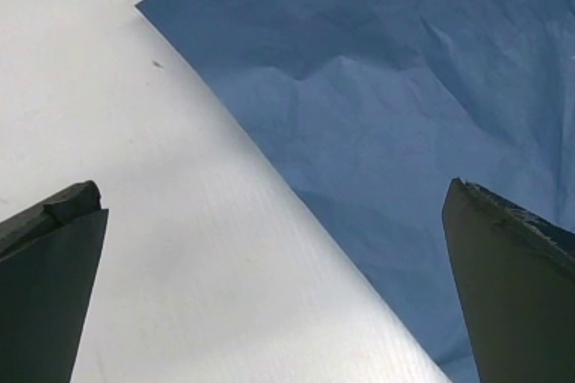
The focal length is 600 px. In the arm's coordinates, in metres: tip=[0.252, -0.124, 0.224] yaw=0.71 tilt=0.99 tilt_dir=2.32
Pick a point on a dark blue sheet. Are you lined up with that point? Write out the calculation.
Dark blue sheet: at (413, 28)
Spot straight below the gripper: (296, 191)
Gap right in the image ≈ 0.071 m
Gap up in the image ≈ 0.098 m
Image right, in the arm's axes = (cos(yaw), sin(yaw)) = (cos(0.71), sin(0.71)) = (0.758, 0.652)
Image up, in the arm's axes = (-sin(yaw), cos(yaw)) = (-0.652, 0.758)
Move = gap right * image right + gap up * image up = 0.071 * (0.758, 0.652) + 0.098 * (-0.652, 0.758) = (-0.010, 0.121) m
Target = tip + move = (0.252, -0.124) + (-0.010, 0.121) = (0.242, -0.003) m
Distance to move = sqrt((-0.010)^2 + 0.121^2) = 0.121 m
Lined up (within 0.02 m)? 0.121 >= 0.02, so no
